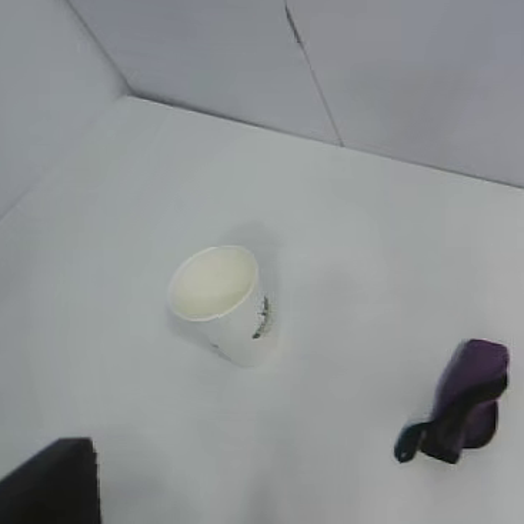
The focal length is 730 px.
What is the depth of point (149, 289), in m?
0.82
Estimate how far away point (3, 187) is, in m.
0.96
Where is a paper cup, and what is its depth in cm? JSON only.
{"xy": [216, 293], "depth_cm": 66.5}
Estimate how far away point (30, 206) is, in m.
0.96
